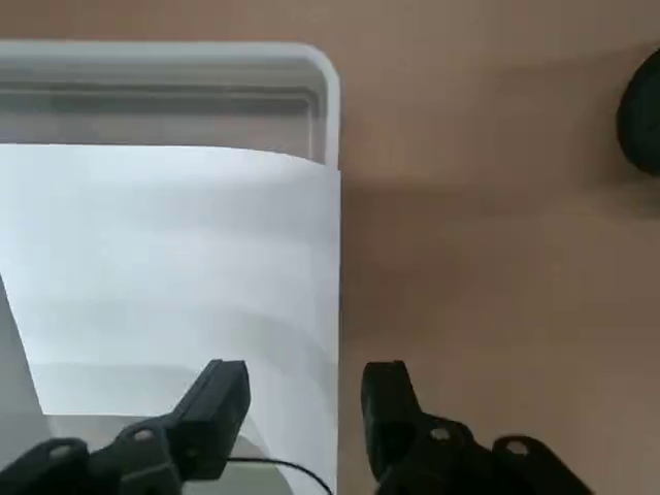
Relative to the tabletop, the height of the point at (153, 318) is 0.0 cm.
